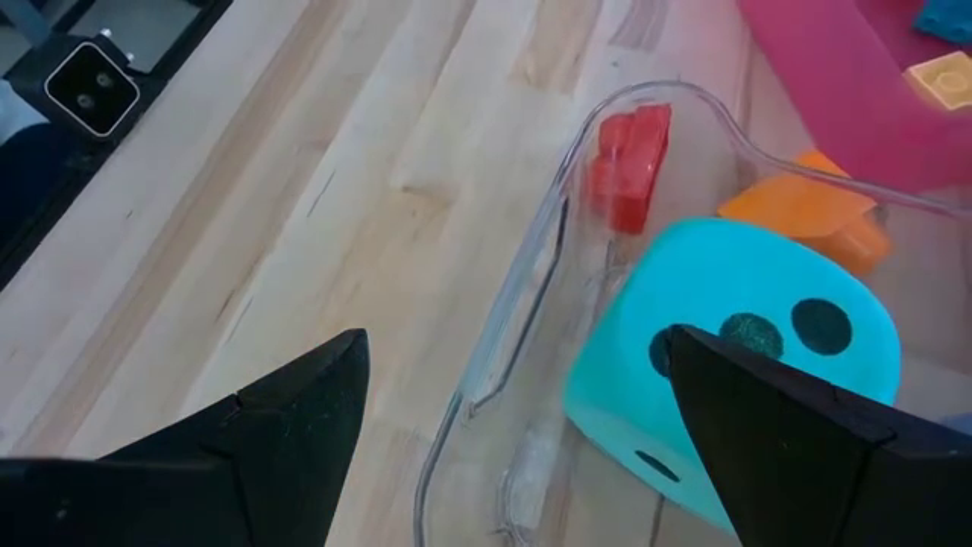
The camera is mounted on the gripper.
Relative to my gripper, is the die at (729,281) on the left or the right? Right.
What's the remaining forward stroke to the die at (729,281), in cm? 4.6 centimetres.
